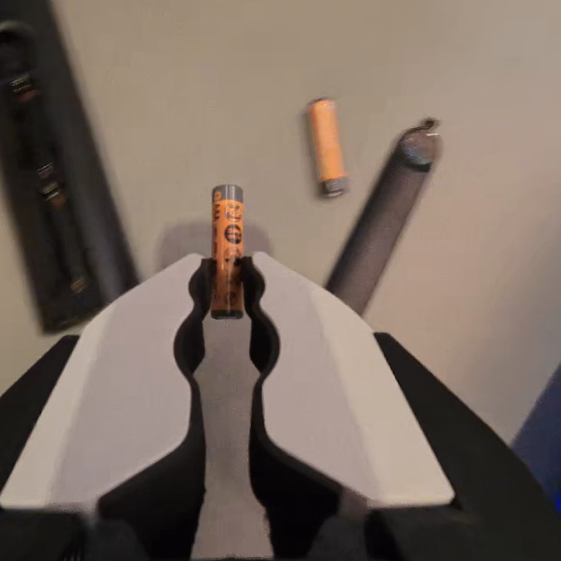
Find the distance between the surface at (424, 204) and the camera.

0.210 meters.

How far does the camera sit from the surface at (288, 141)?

0.207 meters.

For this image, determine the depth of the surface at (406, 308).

0.201 meters.

